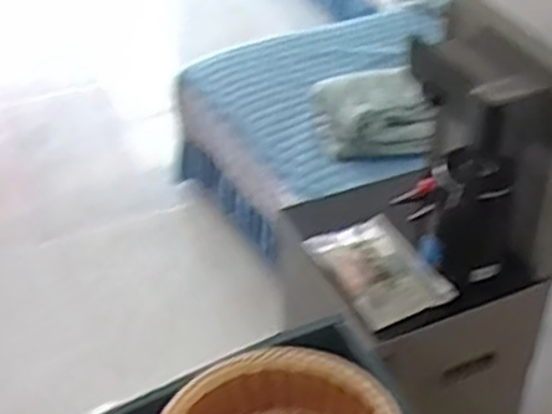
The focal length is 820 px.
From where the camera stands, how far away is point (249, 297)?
7.777ft

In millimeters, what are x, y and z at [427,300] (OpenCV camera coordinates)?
(214, 132, 1144)

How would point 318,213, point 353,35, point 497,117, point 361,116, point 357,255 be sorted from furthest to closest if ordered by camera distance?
1. point 353,35
2. point 361,116
3. point 318,213
4. point 357,255
5. point 497,117

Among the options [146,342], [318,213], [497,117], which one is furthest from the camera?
[146,342]

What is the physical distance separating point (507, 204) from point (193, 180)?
1.582 m

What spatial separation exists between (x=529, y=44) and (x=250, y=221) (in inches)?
53.96

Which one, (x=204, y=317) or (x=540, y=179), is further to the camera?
(x=204, y=317)

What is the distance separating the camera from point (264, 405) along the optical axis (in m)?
0.901

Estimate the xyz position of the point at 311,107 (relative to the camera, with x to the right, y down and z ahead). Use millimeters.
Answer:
(101, -270, 2281)

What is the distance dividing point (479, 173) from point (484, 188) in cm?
2.6

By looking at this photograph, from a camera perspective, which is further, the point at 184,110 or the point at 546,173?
the point at 184,110

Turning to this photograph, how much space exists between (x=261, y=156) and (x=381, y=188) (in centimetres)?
86.1

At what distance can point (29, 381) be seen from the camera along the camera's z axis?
2307 millimetres

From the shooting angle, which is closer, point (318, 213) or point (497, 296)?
point (497, 296)

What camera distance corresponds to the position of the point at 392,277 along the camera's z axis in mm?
1175

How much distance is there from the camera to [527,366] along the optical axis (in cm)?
130.3

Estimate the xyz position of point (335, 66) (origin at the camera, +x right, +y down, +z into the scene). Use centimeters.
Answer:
(18.5, -42.6, 254.7)

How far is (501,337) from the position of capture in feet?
4.100

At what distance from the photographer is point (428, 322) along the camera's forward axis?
45.29 inches

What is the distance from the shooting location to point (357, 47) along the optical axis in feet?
8.457

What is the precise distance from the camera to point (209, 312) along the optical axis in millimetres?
2376

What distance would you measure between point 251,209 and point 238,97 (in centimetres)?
35.6

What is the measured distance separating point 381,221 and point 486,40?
330 mm
